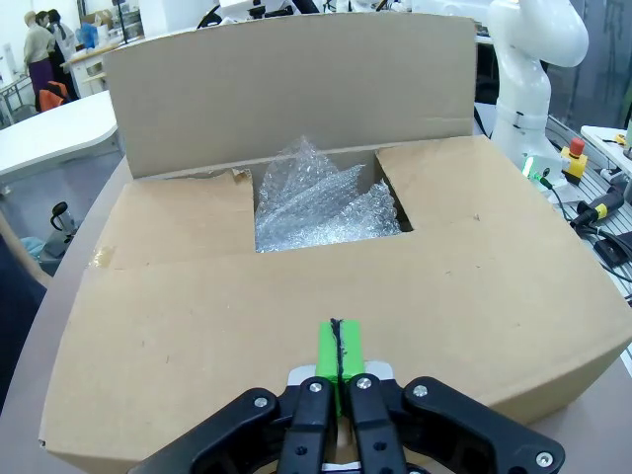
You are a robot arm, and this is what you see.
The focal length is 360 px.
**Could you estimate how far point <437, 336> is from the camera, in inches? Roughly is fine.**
7

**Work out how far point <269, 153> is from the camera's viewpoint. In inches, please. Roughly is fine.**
13

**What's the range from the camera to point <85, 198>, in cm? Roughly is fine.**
219

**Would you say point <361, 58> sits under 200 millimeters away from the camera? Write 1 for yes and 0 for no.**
0

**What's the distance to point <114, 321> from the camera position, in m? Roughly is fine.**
0.18

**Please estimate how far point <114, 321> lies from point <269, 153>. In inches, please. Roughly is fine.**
8

